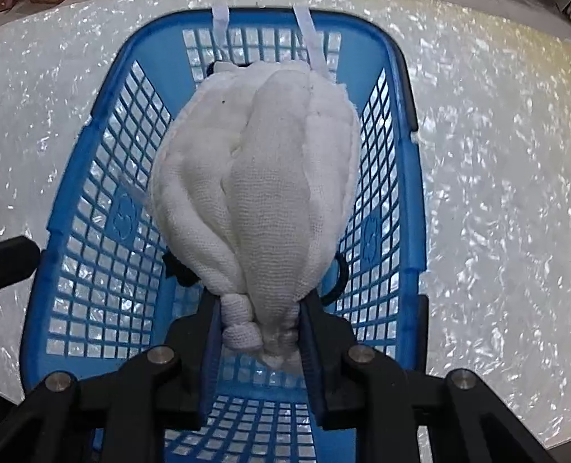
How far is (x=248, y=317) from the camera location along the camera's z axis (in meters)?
0.11

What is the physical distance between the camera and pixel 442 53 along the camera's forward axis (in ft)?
1.21

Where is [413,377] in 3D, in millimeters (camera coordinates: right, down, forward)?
(34, 38, 80)

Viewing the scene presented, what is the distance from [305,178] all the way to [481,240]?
0.26m

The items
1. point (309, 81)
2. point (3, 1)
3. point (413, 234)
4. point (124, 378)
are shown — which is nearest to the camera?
point (124, 378)

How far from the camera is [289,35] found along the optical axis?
19.9 centimetres

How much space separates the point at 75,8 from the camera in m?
0.42

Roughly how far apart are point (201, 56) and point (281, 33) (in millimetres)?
58

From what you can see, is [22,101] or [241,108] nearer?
[241,108]

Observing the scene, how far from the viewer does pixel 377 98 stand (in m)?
0.20

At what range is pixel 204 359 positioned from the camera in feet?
0.27

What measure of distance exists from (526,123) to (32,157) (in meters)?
0.61

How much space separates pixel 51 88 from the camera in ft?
1.17

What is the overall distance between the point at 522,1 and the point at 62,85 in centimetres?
194.8

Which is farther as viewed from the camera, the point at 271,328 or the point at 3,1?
the point at 3,1

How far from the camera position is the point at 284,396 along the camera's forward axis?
0.24 metres

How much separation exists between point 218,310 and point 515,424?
8.9 centimetres

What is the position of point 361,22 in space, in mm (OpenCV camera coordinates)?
(52, -135, 190)

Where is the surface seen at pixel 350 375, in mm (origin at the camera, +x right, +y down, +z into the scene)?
(16, 35, 78)

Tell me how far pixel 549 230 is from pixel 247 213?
35.7 cm

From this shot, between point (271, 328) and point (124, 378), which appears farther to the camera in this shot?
point (271, 328)

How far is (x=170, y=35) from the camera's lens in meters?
0.19

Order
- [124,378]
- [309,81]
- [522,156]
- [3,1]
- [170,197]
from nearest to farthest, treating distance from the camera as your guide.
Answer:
[124,378] → [170,197] → [309,81] → [522,156] → [3,1]
